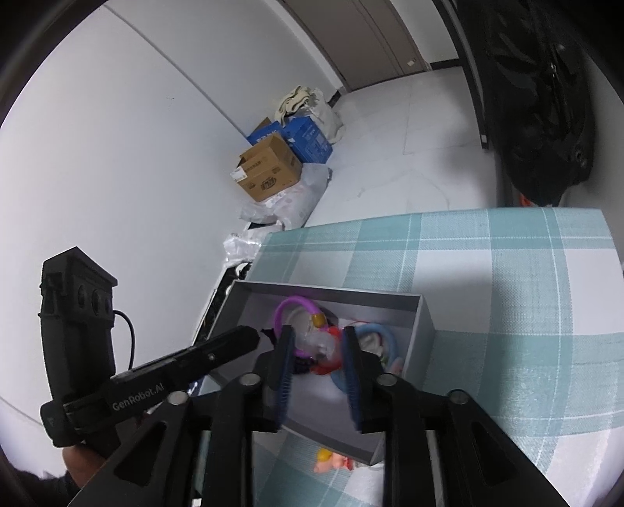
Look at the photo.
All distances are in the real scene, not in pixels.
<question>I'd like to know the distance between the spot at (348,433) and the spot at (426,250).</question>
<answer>They're about 0.171 m apart.</answer>
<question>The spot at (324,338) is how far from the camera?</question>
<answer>About 0.119 m from the camera.</answer>
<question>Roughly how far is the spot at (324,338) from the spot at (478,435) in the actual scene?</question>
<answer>The distance is about 0.086 m.</answer>
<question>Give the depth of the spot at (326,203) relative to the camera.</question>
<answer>Somewhere near 1.065 m.</answer>
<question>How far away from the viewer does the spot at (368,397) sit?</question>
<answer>Close to 0.067 m.</answer>
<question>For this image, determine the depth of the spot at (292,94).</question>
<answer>About 1.098 m.</answer>
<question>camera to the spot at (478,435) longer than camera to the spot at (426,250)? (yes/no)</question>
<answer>No</answer>
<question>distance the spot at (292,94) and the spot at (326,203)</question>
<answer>My estimate is 0.728 m.</answer>
